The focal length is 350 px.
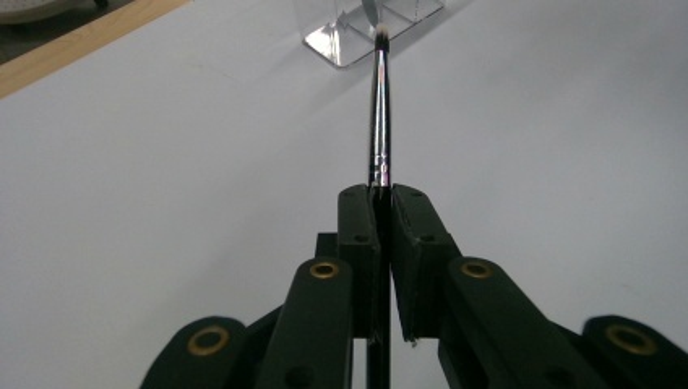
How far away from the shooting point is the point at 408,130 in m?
0.245

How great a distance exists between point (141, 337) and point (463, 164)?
0.697 feet

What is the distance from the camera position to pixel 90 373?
0.179 metres

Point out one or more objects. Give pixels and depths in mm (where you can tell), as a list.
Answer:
- organizer (349, 39): 264 mm
- brush (382, 114)

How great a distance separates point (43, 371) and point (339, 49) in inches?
10.54

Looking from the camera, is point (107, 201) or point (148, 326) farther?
point (107, 201)

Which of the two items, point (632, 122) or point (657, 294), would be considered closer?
point (657, 294)

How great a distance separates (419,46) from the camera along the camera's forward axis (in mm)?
291

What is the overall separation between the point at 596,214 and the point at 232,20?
334 millimetres

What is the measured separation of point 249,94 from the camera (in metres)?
0.277

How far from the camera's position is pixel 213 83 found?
0.288 metres

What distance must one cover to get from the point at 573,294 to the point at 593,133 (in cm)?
11.5

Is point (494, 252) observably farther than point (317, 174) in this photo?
No

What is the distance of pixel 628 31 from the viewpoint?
27.9cm

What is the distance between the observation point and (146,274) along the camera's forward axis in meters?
0.205

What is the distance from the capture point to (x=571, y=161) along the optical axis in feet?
0.727

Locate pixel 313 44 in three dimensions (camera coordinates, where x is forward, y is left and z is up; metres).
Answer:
(0.290, 0.024, 0.123)

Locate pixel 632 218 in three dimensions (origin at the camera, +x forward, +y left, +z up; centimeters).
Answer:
(19.8, -16.4, -1.4)
